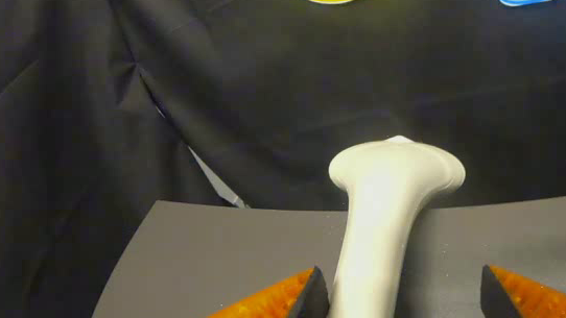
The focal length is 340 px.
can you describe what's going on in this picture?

a smooth cream-coloured object with a wide, flared top stands out in front of a grey table, with a dark cloth hanging behind it. the orange and black fingers of a gripper poke in at the bottom, one on either side of the object. bits of something yellow and something blue show at the top edge.

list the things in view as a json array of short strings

["cream object with flared top", "grey table", "dark cloth", "orange and black gripper fingers", "yellow item at top edge", "blue item at top edge"]

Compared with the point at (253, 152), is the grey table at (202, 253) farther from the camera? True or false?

false

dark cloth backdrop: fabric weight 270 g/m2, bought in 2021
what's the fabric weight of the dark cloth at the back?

270 g/m2

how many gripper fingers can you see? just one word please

two

